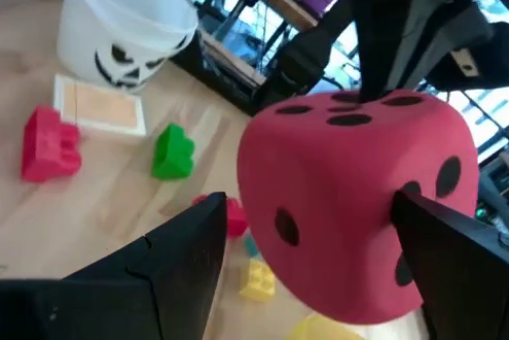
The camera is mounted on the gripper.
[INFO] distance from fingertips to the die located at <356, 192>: 13 mm
